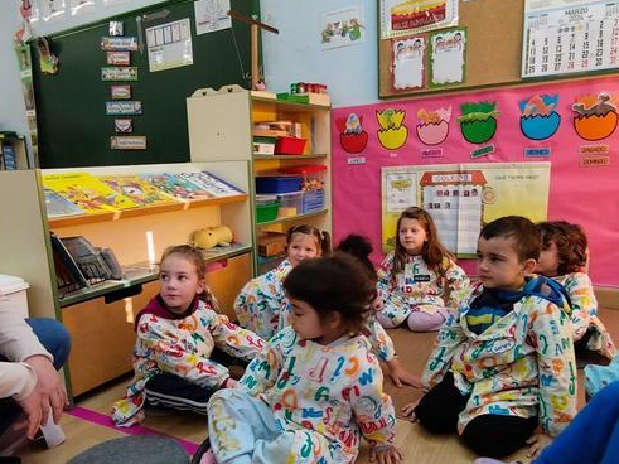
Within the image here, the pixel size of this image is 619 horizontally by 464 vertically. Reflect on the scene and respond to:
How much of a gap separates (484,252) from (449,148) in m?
1.72

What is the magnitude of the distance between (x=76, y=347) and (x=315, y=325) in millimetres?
1151

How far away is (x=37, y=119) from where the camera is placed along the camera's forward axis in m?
4.84

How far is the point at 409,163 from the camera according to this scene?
11.2 feet

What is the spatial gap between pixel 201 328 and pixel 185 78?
2.62 m

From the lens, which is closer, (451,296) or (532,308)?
(532,308)

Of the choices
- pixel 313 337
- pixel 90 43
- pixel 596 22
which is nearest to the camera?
pixel 313 337

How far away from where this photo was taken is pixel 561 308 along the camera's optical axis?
1613mm

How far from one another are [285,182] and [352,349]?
6.68 ft

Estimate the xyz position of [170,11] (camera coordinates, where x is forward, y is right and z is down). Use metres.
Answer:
(3.98, -1.06, -1.67)

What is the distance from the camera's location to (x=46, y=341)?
1.59 meters

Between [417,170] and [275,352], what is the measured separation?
2153 mm

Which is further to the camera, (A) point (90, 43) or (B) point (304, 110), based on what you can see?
(A) point (90, 43)

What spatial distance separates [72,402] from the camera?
6.49 feet

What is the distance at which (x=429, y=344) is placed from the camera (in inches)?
100

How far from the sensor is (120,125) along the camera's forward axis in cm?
438

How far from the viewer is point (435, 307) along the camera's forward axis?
2.79 meters

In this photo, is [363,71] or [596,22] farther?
[363,71]

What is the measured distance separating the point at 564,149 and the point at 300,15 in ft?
6.20

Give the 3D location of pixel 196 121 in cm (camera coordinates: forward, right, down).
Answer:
(327, -72, -69)

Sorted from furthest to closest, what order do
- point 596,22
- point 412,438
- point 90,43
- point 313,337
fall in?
point 90,43, point 596,22, point 412,438, point 313,337

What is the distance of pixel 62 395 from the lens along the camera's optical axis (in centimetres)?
140

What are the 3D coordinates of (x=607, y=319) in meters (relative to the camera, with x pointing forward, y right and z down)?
(2.78, 1.60, 0.48)
